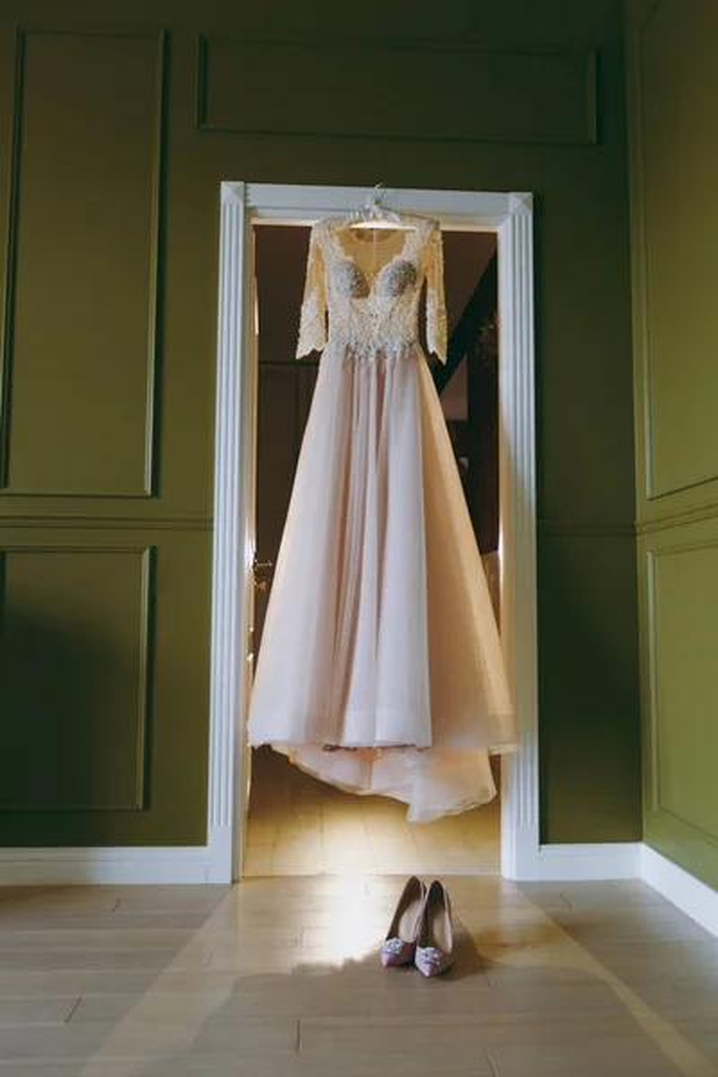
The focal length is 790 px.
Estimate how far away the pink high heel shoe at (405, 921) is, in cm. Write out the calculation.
Opposite edges: (412, 876), (394, 967)
True span parallel to the image plane ≈ 21.7 cm
Span in the image = √((412 − 394)² + (967 − 876)²) = 93 px
Distance = focal length × true span ÷ span in the image = 790 × 21.7 ÷ 93 = 184.3 cm
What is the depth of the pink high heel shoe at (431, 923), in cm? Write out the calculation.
Opposite edges: (440, 881), (431, 978)
True span parallel to the image plane ≈ 22.2 cm
Span in the image = √((440 − 431)² + (978 − 881)²) = 97 px
Distance = focal length × true span ÷ span in the image = 790 × 22.2 ÷ 97 = 180.8 cm
